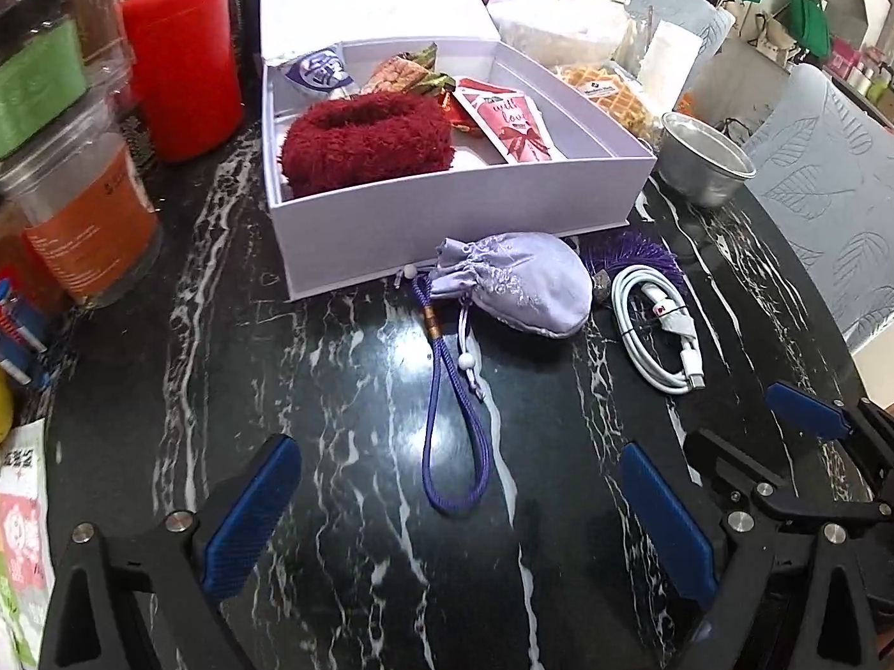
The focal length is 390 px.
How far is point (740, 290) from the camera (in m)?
0.234
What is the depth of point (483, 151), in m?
0.270
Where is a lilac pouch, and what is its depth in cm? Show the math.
Pixel: (527, 280)
Endpoints: (437, 252), (591, 299)
Size in pixels = √((591 - 437)² + (299 - 252)²) = 161 px
Actual size ≈ 7.4 cm
Distance from the camera = focal length · actual size / size in pixels = 390 · 7.4 / 161 = 17.9 cm
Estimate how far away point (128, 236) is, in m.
0.157
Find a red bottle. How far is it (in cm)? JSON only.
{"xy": [182, 43], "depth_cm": 16.8}
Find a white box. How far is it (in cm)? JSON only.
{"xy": [356, 233], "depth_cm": 16.8}
